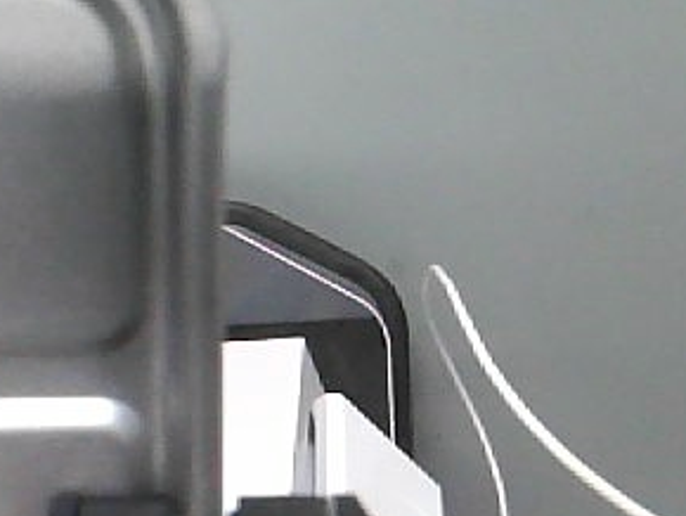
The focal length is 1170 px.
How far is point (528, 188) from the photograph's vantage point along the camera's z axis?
1.057m

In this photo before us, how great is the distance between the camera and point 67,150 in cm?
12.0

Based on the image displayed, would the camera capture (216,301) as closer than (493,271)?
Yes

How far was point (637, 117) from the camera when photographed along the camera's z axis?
1.047 metres

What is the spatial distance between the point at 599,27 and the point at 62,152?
95.8 cm

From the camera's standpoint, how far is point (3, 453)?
0.130 m

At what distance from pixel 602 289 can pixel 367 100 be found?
26.6 centimetres

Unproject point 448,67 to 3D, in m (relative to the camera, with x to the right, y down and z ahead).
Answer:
(0.091, -0.166, 1.036)

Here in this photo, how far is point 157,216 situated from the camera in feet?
0.405

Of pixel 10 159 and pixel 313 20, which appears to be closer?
pixel 10 159

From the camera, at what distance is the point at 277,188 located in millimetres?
1056

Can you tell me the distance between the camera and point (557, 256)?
3.498 ft

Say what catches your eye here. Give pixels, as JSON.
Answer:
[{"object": "white cable", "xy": [573, 467]}]

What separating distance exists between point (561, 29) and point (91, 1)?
3.123 ft

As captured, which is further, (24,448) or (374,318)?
(374,318)

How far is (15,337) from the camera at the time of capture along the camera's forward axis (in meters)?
0.127

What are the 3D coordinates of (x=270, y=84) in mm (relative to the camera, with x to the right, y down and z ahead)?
(-64, -155, 1040)

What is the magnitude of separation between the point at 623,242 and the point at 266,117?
0.332 metres
